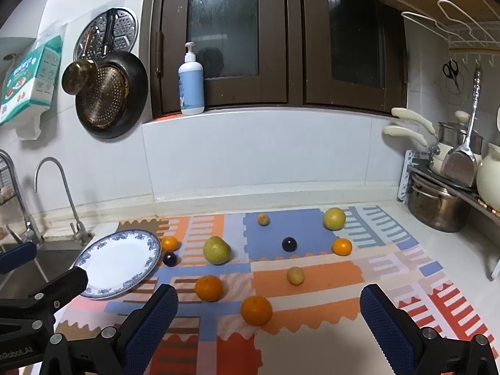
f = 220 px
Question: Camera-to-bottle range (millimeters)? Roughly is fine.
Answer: roughly 409mm

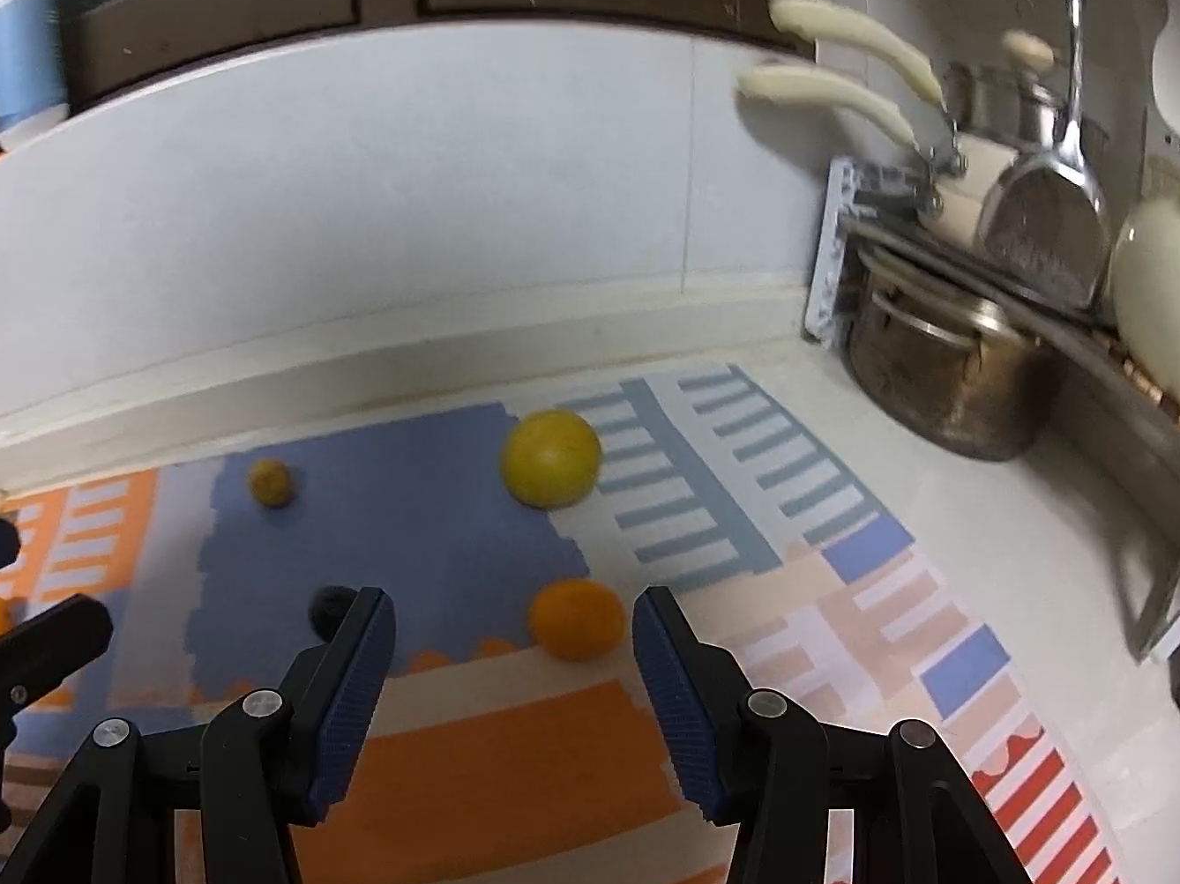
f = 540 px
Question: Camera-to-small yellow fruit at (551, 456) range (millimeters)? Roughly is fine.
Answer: roughly 257mm

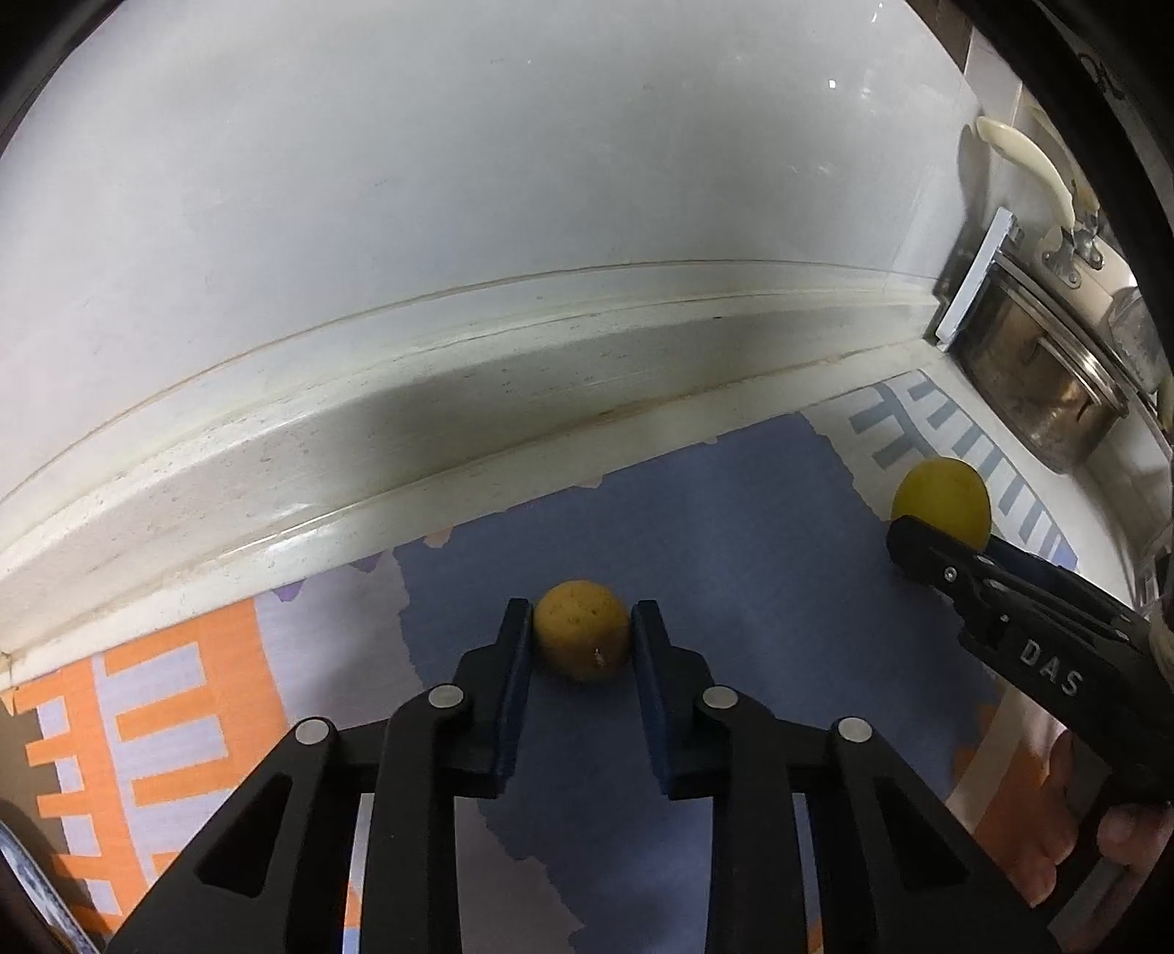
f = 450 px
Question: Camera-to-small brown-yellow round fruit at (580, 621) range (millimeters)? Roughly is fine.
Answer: roughly 109mm

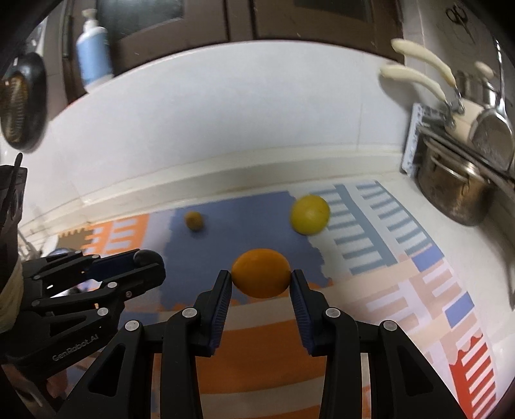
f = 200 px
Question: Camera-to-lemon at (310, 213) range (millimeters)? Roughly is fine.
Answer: roughly 223mm

